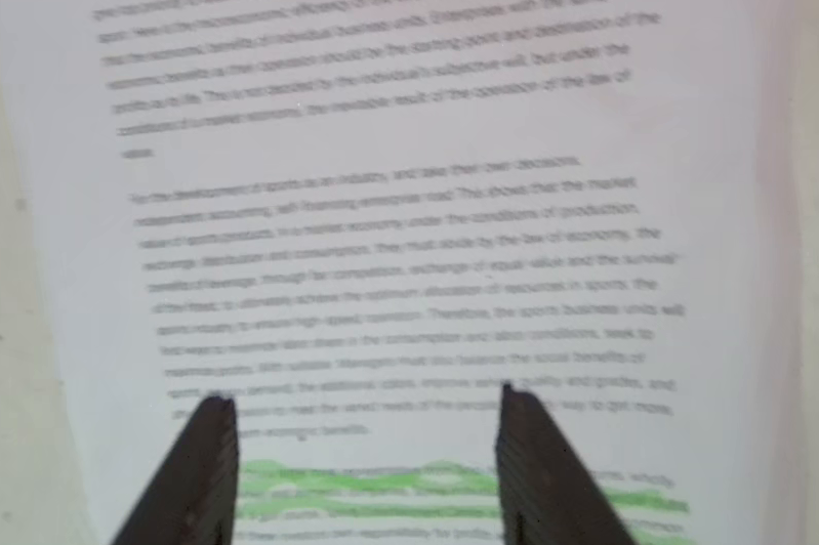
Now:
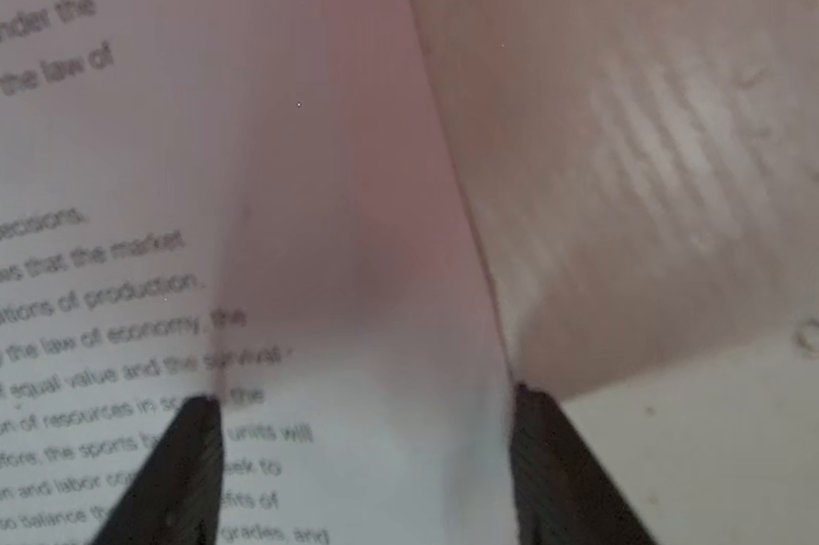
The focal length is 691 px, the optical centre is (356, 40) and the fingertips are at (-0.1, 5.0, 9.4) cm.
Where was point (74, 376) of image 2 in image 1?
[534, 260]
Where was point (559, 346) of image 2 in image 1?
out of view
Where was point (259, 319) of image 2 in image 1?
[668, 236]
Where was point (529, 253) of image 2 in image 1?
out of view
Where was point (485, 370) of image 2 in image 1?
[791, 289]
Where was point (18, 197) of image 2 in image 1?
[543, 145]
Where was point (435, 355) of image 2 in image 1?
[765, 274]
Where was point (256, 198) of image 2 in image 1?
[686, 164]
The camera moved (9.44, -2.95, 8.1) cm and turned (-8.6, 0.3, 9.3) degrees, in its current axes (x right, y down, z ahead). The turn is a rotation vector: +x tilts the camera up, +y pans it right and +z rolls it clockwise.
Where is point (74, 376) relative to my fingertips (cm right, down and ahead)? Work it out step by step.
Same point in image 1: (534, 260)
Lens distortion: small
Corrected for the turn = (534, 260) rotated by (8.6, -0.3, -9.3) degrees = (548, 121)
Shift in x = 548 − 74 = 474 px
Pixels from centre = 548 − 356 = 192 px
Depth = (focal length × move right − pixels from centre × move ahead) ÷ shift = (691 × 9.44 − 192 × 8.1) ÷ 474 = (6523.04 − 1555.2) ÷ 474 = 4967.84 ÷ 474 = 10.5 cm
Right of the camera ≈ -4.3 cm
Down from the camera ≈ 4.8 cm
Offset = (right, down, depth) − fingertips = (-4.3, 4.8, 10.5) − (-0.1, 5.0, 9.4) = (-4.2, -0.2, 1.1) cm
Would closing now pinch that exact spot? maybe
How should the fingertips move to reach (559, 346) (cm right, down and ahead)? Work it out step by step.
Same point in image 1: out of view, so can't triangulate
Depth ≈ 9.4 cm
Right of the camera ≈ 2.8 cm
Down from the camera ≈ 3.9 cm
Offset = (right, down, depth) − fingertips = (2.8, 3.9, 9.4) − (-0.1, 5.0, 9.4) = (2.9, -1.1, 0.0) cm
Would closing now pinch that exact spot? maybe
